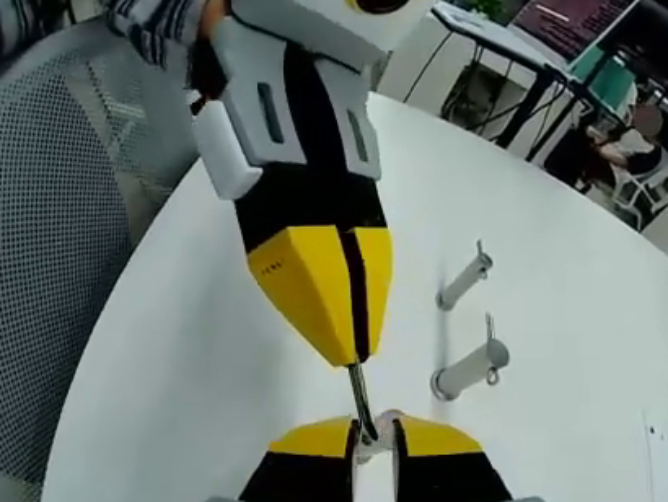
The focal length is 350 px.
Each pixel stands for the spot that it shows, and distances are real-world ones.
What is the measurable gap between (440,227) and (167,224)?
265mm

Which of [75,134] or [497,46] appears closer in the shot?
[75,134]

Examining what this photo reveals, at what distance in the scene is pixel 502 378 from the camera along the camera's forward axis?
0.25 meters

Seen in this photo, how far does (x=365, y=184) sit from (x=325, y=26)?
0.07 m

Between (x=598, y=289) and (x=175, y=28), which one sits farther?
(x=598, y=289)

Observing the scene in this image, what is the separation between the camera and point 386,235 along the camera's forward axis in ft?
0.43

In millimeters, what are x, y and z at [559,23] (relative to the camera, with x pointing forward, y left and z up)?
(477, -450, 480)

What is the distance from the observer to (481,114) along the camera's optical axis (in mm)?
2148

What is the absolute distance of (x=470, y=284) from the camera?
254 mm

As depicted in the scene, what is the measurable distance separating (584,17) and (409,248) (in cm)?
61.7

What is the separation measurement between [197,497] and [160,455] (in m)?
0.03

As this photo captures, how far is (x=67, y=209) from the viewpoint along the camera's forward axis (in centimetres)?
19.4

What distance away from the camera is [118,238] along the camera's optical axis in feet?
0.82

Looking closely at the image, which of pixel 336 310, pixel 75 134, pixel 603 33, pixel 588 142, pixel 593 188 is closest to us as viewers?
pixel 336 310

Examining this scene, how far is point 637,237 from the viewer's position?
0.58 m

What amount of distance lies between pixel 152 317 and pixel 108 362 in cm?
4.6

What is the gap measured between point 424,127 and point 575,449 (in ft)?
1.53

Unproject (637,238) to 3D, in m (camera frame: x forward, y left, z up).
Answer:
(0.568, -0.701, 0.039)

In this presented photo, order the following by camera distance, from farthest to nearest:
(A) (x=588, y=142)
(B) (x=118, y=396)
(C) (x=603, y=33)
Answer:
(A) (x=588, y=142) > (C) (x=603, y=33) > (B) (x=118, y=396)

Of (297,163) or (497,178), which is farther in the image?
(497,178)

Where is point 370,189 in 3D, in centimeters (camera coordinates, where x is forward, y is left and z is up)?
(13.7, -1.5, 2.5)

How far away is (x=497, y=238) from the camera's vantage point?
0.37 metres

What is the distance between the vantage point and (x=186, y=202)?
27.7cm
